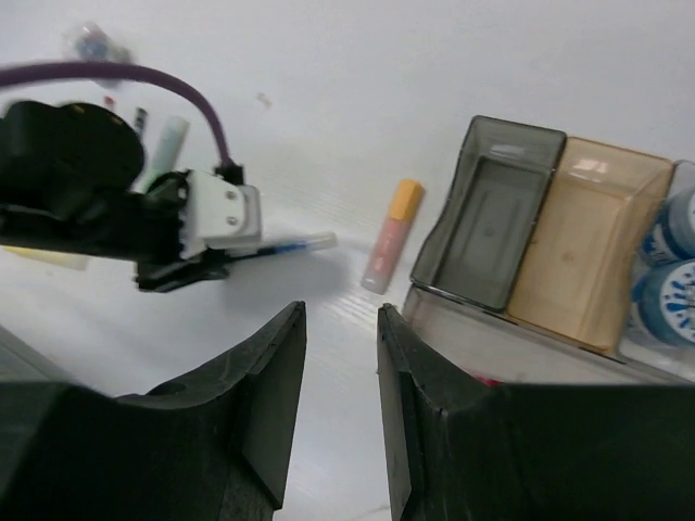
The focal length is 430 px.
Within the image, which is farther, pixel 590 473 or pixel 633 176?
pixel 633 176

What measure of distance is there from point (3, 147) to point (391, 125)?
1.102 ft

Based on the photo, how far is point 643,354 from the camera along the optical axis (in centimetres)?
33.4

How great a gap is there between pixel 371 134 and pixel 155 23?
0.363m

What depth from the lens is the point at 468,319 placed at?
391 mm

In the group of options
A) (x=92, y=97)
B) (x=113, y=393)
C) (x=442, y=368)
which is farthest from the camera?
(x=92, y=97)

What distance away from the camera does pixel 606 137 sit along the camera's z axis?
0.404m

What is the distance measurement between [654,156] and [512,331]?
0.179 meters

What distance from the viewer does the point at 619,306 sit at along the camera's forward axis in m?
0.342

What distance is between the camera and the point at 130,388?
45.9 cm

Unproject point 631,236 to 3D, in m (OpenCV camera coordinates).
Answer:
(0.241, -0.019, 0.371)

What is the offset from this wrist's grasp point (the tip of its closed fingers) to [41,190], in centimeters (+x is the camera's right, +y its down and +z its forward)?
(-17.7, -5.8, 9.6)

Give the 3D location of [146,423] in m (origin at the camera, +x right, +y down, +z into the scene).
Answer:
(-0.023, 0.018, 0.045)

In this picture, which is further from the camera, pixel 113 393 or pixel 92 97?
pixel 92 97

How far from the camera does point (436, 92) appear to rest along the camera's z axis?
1.496 feet

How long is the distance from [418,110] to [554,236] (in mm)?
192

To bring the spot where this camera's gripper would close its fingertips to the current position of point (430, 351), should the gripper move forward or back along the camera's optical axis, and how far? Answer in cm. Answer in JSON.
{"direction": "back", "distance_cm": 4.9}

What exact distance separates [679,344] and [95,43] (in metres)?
0.694

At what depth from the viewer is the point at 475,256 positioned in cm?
40.4

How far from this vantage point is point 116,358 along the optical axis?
471 millimetres

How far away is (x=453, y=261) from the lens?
40.8 cm

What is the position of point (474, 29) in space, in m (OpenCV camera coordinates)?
(0.128, -0.249, 0.463)

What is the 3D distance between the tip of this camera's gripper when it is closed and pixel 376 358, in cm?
27.0

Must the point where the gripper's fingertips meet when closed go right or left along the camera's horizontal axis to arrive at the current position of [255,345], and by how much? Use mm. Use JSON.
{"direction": "left", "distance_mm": 19}

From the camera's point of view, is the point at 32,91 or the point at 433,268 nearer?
the point at 433,268

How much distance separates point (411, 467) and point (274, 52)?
1.771 feet

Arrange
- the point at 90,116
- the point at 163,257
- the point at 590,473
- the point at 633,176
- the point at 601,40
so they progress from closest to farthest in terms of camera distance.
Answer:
1. the point at 590,473
2. the point at 90,116
3. the point at 163,257
4. the point at 633,176
5. the point at 601,40
